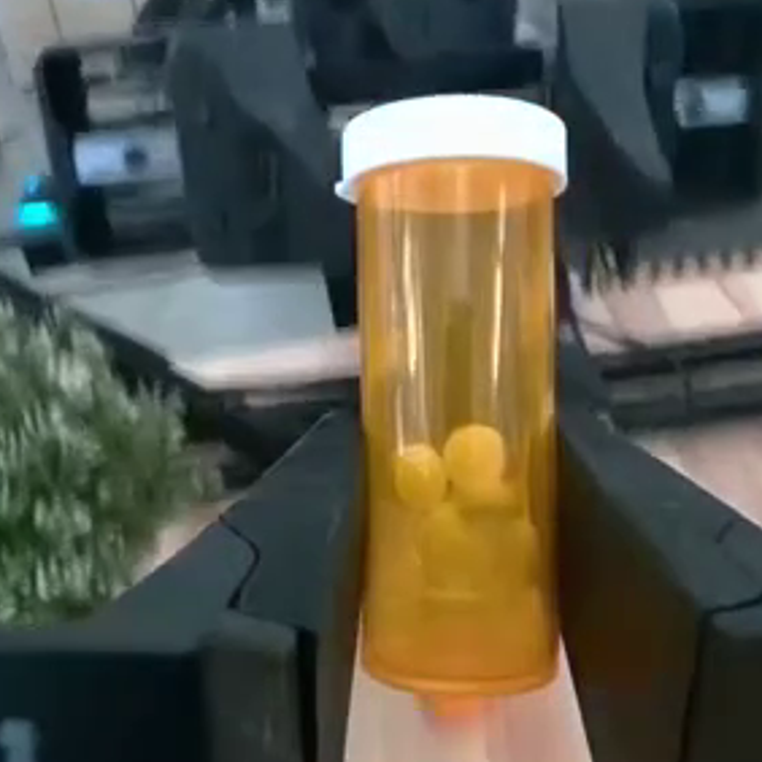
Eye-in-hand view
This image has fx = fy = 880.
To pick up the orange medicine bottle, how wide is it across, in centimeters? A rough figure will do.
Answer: around 2 centimeters
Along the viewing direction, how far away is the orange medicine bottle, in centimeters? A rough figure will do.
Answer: around 9 centimeters
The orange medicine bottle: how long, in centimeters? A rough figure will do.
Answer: around 6 centimeters
